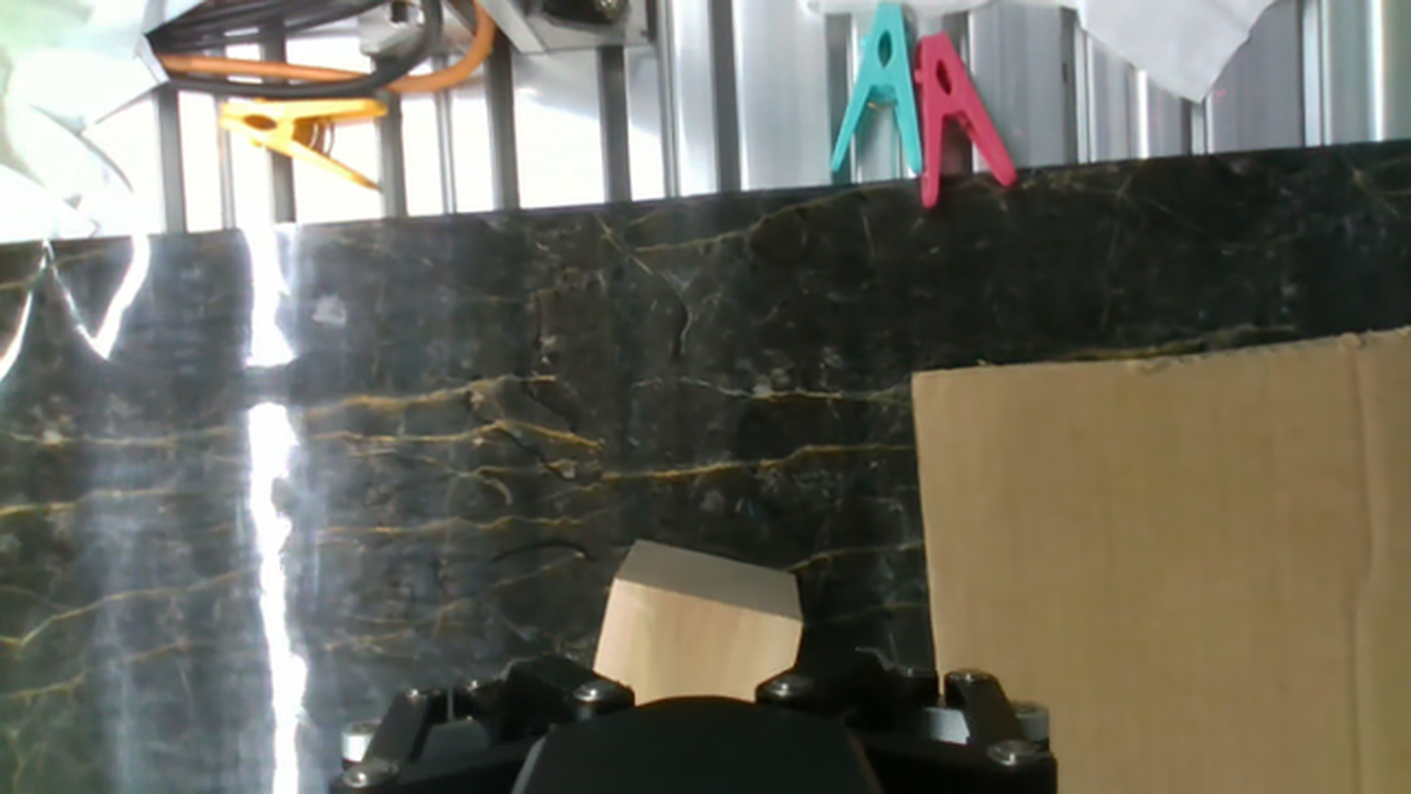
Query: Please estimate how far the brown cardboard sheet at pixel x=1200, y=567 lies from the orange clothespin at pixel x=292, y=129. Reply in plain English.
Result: The brown cardboard sheet at pixel x=1200, y=567 and the orange clothespin at pixel x=292, y=129 sit about 13.7 inches from each other.
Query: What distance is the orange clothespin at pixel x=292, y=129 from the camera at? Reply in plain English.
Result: The z-distance from the camera to the orange clothespin at pixel x=292, y=129 is 13.7 inches.
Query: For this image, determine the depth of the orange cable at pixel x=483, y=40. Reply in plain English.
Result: The range from the camera to the orange cable at pixel x=483, y=40 is 12.9 inches.
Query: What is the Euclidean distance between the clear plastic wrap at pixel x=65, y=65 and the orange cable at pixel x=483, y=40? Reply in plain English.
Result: The distance of the clear plastic wrap at pixel x=65, y=65 from the orange cable at pixel x=483, y=40 is about 6.0 inches.
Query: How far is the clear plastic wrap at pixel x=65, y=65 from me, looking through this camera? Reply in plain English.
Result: The clear plastic wrap at pixel x=65, y=65 appears at a camera distance of 13.6 inches.
